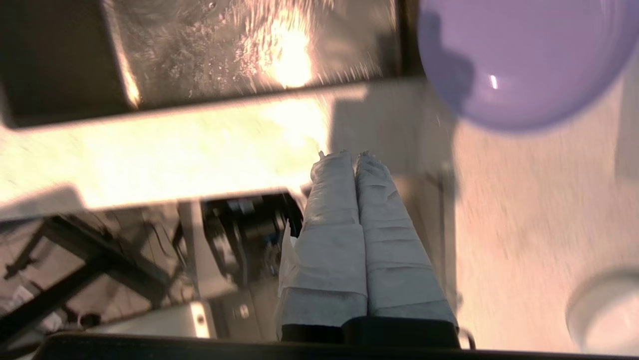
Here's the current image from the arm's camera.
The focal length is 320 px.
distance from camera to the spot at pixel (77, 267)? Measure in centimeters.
106.5

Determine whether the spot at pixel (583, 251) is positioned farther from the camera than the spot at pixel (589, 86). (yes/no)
yes

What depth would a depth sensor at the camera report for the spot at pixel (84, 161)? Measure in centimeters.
36.1

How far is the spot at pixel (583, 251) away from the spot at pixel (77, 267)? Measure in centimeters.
133.3

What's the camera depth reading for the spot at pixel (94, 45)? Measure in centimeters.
49.4

